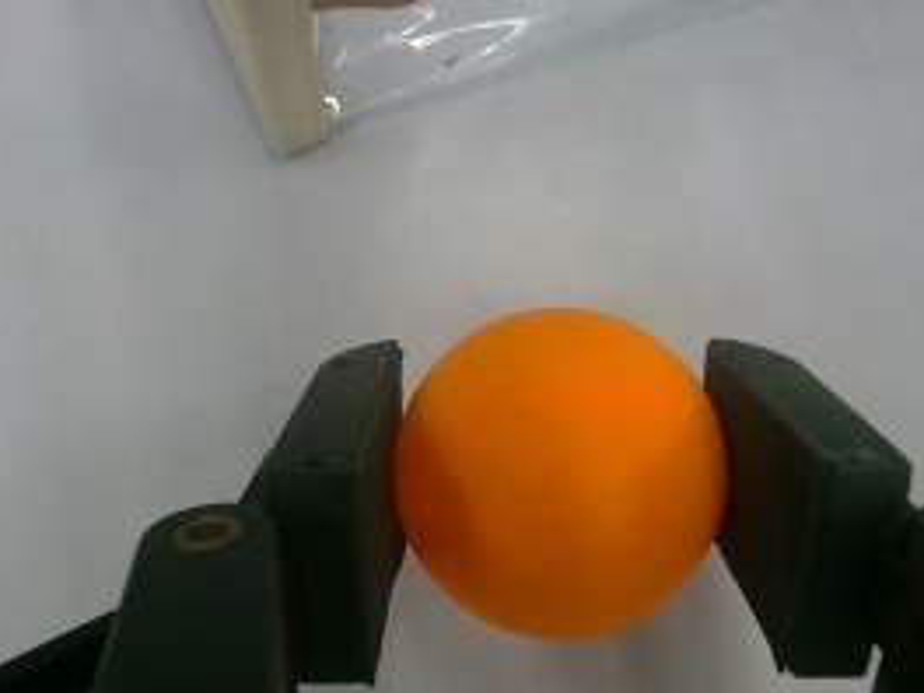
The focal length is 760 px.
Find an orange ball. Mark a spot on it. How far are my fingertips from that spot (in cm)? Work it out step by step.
Where the fingertips would meet: pixel (559, 464), depth ≈ 11.2 cm
Orange ball: pixel (558, 435), depth ≈ 8.7 cm
Forward = object depth − fingertip depth = 8.7 − 11.2 = -2.5 cm
Right of the fingertips ≈ -0.2 cm
Down from the fingertips ≈ -0.5 cm
Distance = √(forward² + right² + down²) = √((-2.5)² + (-0.2)² + (-0.5)²) = 2.6 cm
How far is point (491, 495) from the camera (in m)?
0.09
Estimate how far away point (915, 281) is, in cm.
12.8
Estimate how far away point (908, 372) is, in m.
0.12
